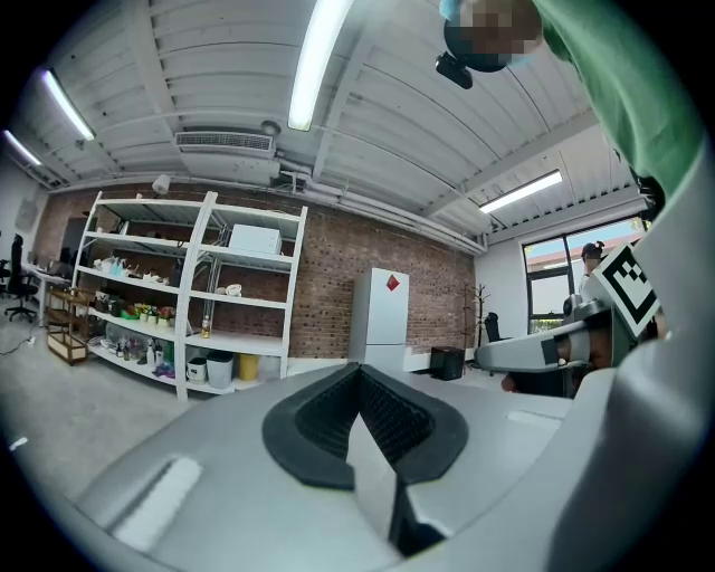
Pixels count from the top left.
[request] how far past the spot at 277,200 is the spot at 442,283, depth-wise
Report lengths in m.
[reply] Something like 0.99 m.
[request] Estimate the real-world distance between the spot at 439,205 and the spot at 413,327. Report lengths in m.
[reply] I get 2.06 m.
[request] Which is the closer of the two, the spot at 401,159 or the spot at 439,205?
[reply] the spot at 401,159
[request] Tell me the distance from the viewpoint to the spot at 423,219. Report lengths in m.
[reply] Somewhere near 2.46 m.
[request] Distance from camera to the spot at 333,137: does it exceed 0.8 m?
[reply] yep
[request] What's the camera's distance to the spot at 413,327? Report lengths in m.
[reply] Roughly 2.68 m.
